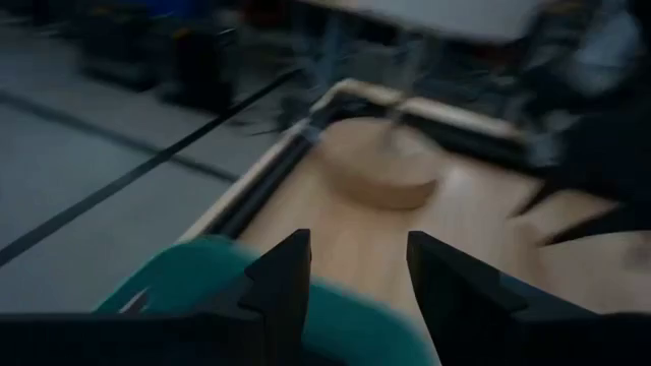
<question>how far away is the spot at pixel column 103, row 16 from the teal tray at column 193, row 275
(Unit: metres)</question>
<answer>2.59 m</answer>
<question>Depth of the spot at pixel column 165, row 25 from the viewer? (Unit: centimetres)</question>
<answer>202 cm</answer>
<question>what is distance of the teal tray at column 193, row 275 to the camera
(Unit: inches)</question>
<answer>8 in</answer>
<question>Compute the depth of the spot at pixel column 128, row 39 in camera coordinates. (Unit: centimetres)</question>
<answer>213 cm</answer>
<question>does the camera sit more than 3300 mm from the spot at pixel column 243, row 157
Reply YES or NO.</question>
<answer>NO</answer>
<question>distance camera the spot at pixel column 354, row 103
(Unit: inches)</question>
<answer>19 in</answer>
